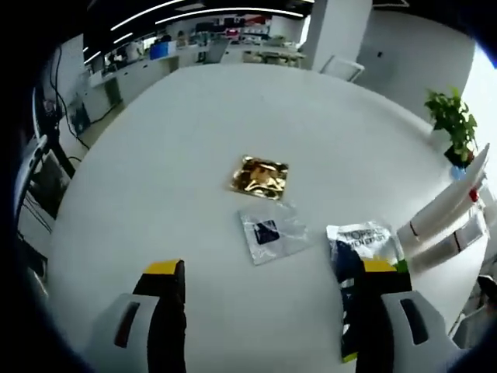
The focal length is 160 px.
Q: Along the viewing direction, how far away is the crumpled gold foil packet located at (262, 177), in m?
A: 0.20 metres
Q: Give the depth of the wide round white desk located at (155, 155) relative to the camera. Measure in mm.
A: 212 millimetres
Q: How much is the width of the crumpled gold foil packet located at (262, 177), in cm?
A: 6 centimetres
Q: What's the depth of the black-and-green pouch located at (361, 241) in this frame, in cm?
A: 16 centimetres
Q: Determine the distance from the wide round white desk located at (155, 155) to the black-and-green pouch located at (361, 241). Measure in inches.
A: 12 inches
